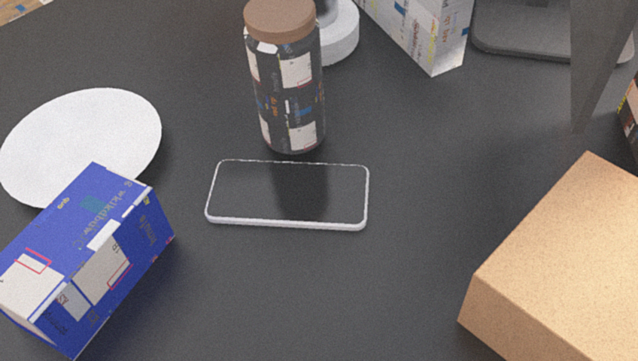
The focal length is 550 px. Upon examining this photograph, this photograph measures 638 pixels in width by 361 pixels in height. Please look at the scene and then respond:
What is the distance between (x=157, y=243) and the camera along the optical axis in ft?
1.510

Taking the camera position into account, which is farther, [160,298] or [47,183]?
[47,183]

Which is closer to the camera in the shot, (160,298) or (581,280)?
(581,280)

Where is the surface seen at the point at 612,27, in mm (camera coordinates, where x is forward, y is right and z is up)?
(352, 187, 98)

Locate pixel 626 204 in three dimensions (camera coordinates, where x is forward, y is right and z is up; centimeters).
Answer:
(38.9, 21.6, -1.7)

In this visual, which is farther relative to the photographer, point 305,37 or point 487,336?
point 305,37

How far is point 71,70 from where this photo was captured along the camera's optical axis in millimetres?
626

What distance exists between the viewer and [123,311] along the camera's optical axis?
43.9cm

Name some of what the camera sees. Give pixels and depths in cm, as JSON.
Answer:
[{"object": "plate", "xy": [77, 141], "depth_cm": 55.1}, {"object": "phone", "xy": [289, 195], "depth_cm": 49.2}, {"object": "jar", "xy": [287, 72], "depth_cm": 44.5}, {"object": "box", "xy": [81, 257], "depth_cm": 39.0}]

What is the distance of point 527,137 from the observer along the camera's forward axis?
0.531 metres

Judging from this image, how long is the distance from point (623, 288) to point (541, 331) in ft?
0.198

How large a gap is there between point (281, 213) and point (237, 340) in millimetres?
115

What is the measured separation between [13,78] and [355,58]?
386 mm

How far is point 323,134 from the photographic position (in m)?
0.533

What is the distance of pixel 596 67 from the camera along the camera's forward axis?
14.70 inches

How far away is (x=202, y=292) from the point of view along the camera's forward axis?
0.445 meters

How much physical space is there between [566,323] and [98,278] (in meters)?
0.321

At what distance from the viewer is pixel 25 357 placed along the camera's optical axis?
16.50 inches
